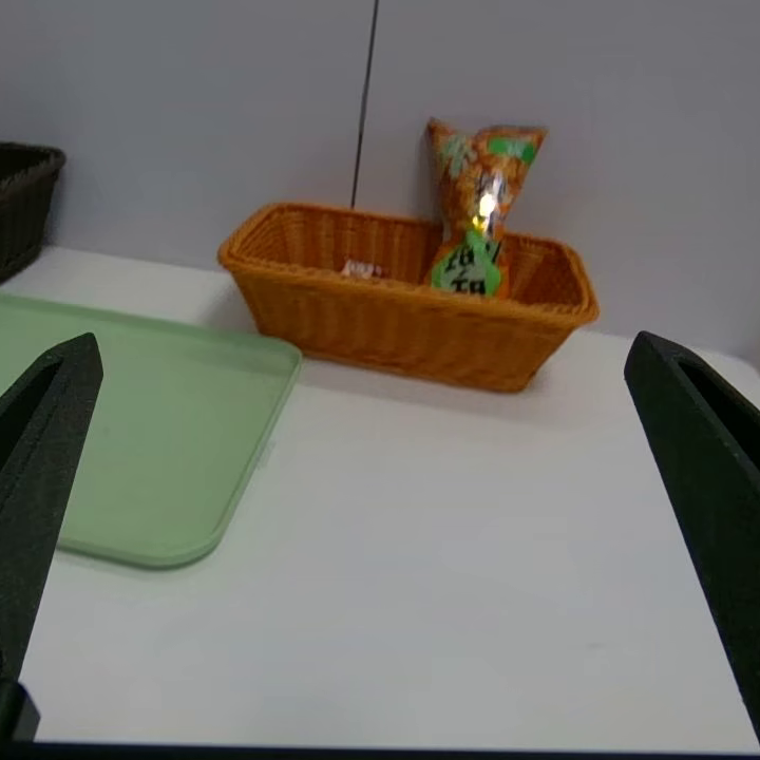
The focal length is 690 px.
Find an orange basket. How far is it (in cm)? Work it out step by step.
Location: (383, 323)
Edge pixels: (229, 271), (582, 323)
Span in pixels = √((582 - 229)² + (323 - 271)²) = 357 px
Actual span ≈ 25.8 cm
Distance = focal length × actual span / span in pixels = 690 × 25.8 / 357 = 49.9 cm
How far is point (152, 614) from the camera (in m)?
0.336
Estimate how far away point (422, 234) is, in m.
0.657
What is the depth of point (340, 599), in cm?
35.5
